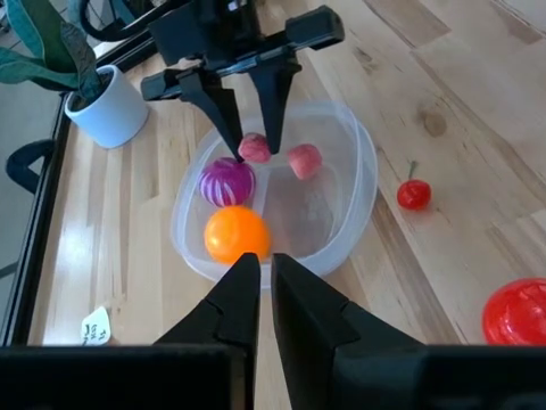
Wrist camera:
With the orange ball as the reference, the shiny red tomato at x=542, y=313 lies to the right in the picture.
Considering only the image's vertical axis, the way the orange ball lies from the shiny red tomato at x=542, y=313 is up.
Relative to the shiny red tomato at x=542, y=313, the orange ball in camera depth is farther.
